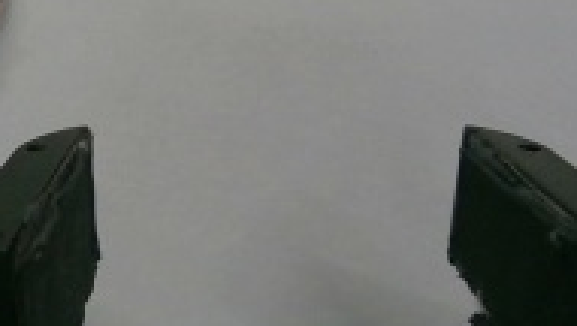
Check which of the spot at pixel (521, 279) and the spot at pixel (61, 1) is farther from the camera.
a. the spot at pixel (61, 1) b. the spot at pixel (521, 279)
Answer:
a. the spot at pixel (61, 1)
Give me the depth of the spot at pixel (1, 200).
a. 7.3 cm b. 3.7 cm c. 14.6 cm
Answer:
a. 7.3 cm
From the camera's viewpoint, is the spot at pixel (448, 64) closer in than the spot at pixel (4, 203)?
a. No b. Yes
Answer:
a. No
